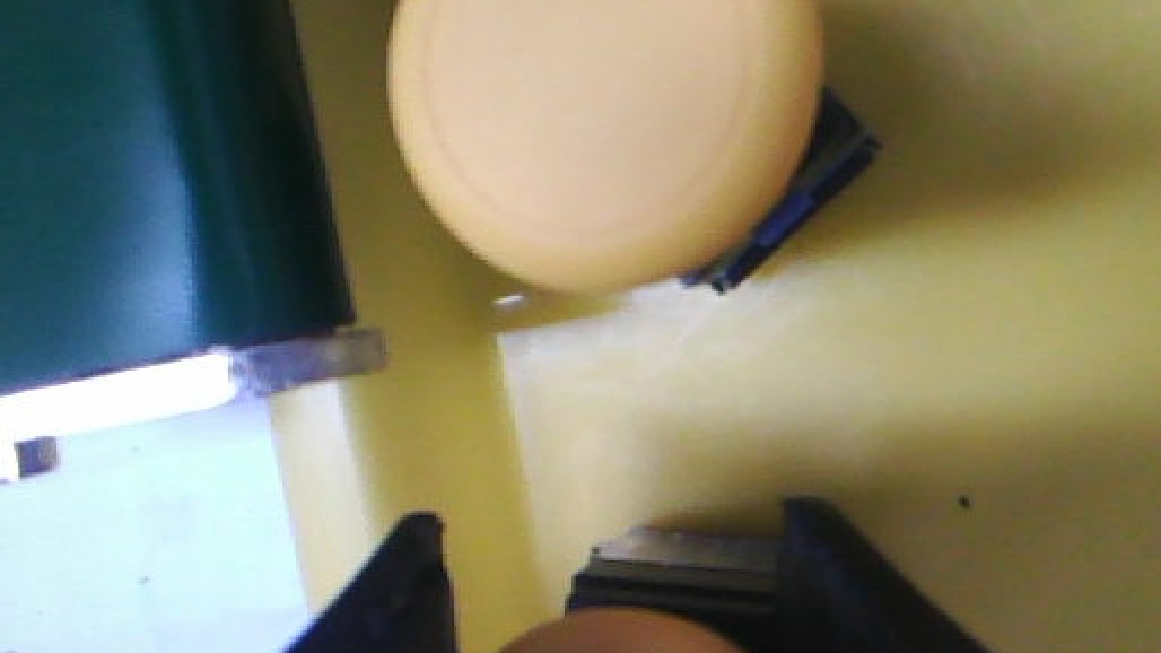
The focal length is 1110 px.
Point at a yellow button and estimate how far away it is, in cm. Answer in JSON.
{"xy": [606, 37], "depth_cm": 9.4}
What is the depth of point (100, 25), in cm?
11.6
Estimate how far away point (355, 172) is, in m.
0.15
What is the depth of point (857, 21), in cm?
16.4
